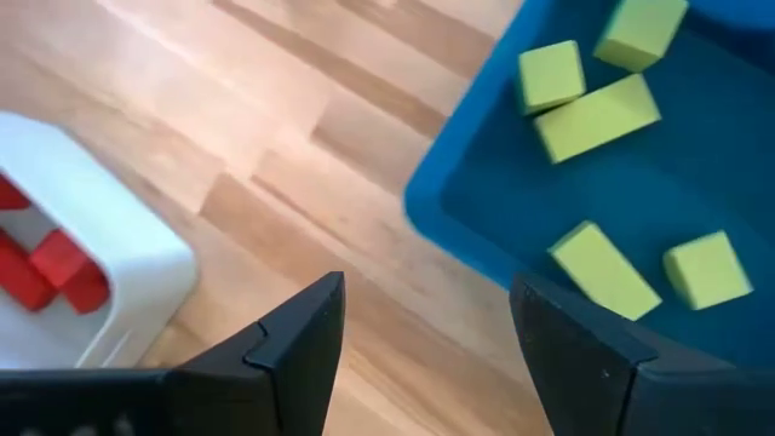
From the camera's angle, does the yellow-green block at <706, 273> head right if it's pushed away from the small yellow-green cube at <550, 64>?
yes
If you covered the right half of this photo with your hand, would most of the small yellow-green cube at <550, 64> still be visible?
no
